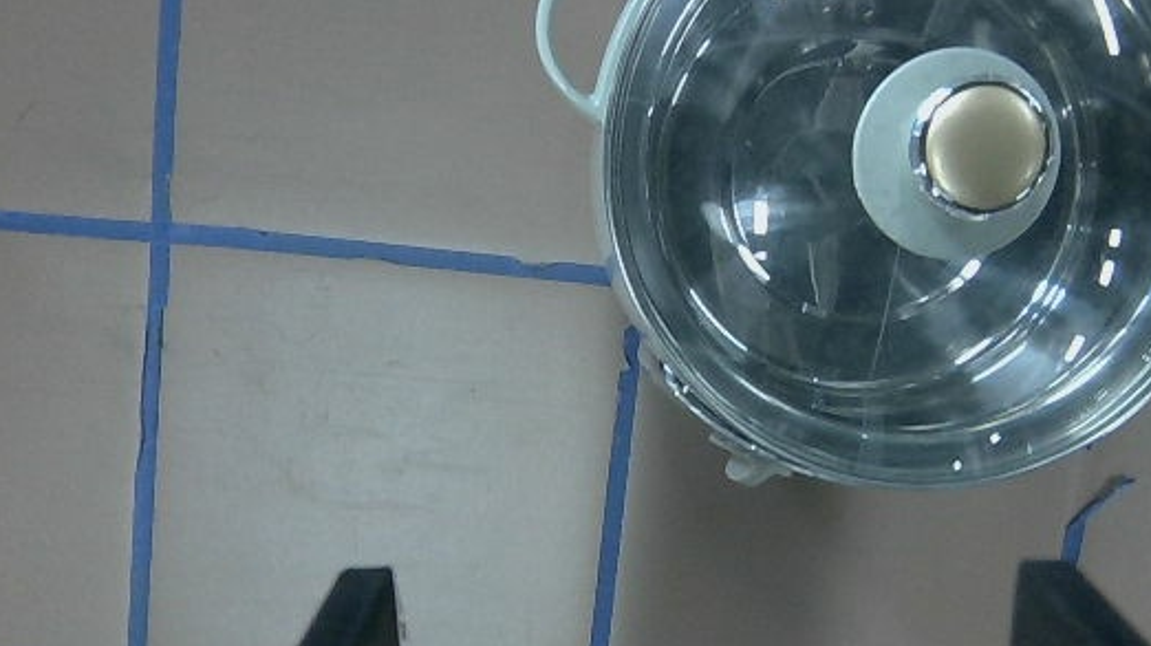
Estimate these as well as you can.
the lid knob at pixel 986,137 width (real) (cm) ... 4
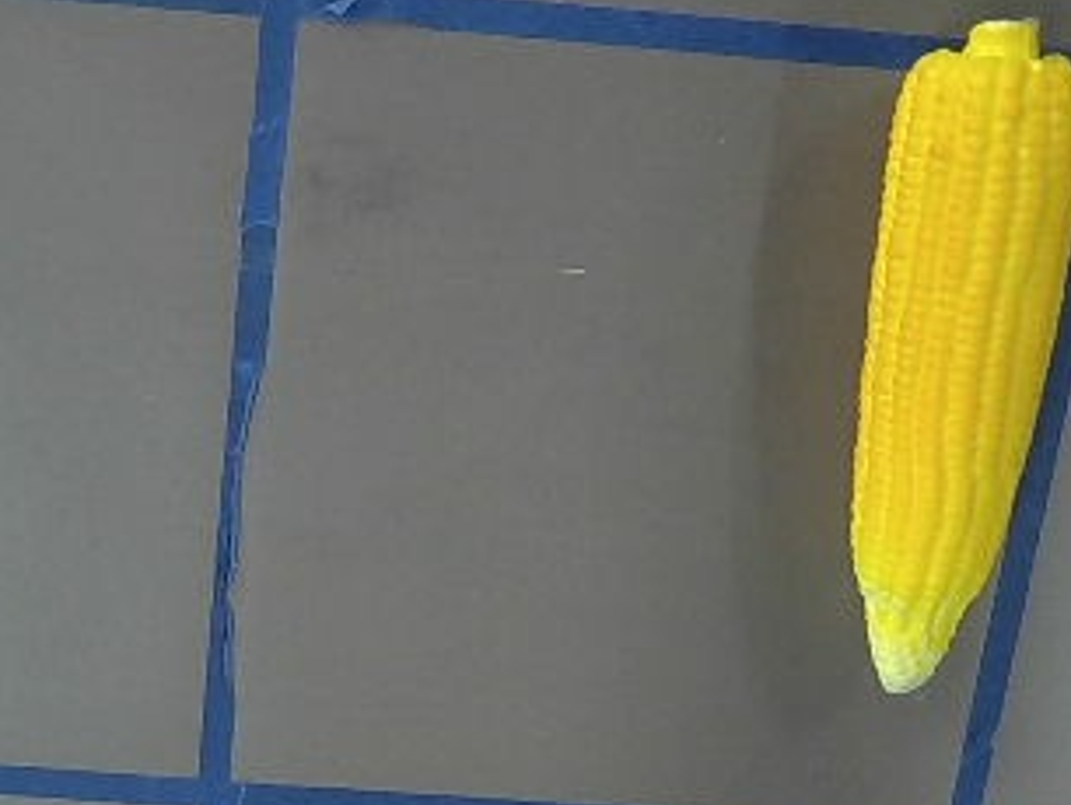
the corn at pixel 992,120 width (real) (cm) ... 5
